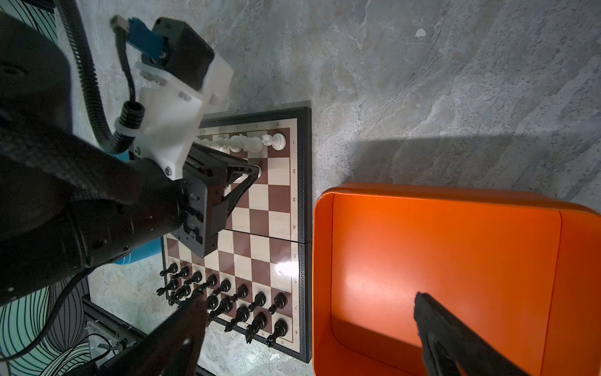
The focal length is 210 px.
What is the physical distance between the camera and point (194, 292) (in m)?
0.337

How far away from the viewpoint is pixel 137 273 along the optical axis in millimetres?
455

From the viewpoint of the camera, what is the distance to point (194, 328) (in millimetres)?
81

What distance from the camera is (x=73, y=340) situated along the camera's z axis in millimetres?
594

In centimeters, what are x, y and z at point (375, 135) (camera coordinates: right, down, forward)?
(6.8, -4.8, 21.6)

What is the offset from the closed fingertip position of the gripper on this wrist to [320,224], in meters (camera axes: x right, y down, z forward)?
(0.013, -0.014, 0.113)

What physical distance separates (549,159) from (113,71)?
659 mm

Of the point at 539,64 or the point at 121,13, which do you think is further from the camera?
the point at 121,13

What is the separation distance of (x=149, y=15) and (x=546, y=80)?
0.525 meters

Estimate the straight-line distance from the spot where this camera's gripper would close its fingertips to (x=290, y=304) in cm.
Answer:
19.3

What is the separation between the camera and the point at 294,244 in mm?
253

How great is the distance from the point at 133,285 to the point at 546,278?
2.178 ft

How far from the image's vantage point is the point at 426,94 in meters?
0.194

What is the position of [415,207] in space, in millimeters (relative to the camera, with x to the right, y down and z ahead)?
(102, 20, 203)

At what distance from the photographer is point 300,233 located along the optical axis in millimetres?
248

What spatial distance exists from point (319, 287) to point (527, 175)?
19.9 cm

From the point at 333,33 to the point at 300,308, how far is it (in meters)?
0.295

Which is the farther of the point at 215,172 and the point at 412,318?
the point at 412,318

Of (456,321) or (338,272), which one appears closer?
(456,321)

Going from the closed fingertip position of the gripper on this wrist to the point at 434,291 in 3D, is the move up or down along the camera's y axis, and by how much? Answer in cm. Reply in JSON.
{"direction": "down", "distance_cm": 4.5}

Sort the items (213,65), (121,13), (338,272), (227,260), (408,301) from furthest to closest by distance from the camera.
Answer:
(121,13) → (227,260) → (338,272) → (408,301) → (213,65)

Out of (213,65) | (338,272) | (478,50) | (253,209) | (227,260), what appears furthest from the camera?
(227,260)

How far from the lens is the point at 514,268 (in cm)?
17.5

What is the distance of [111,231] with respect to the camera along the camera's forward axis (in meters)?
0.121

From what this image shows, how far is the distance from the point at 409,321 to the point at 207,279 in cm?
27.6

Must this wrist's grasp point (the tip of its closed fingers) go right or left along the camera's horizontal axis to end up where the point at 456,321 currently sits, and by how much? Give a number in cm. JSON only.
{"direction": "right", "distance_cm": 5.6}

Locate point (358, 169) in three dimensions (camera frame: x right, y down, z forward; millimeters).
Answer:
(53, -16, 227)
